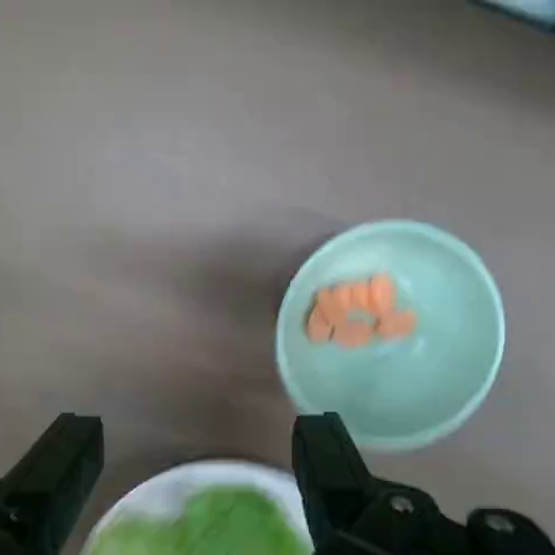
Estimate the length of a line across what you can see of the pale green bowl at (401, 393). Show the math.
Actual size ≈ 12.5 cm
Edge pixels: (296, 274), (487, 390)
Size in the image = sqrt((487 - 296)^2 + (390 - 274)^2) = 223 px
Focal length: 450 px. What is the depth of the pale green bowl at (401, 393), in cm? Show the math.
Distance = focal length * actual size / size in the image = 450 * 12.5 / 223 = 25.2 cm
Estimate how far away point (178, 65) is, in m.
0.28
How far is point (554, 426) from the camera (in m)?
0.29
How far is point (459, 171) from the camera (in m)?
0.28
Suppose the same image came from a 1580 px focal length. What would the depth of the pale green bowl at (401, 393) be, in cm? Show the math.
Distance = focal length * actual size / size in the image = 1580 * 12.5 / 223 = 88.6 cm
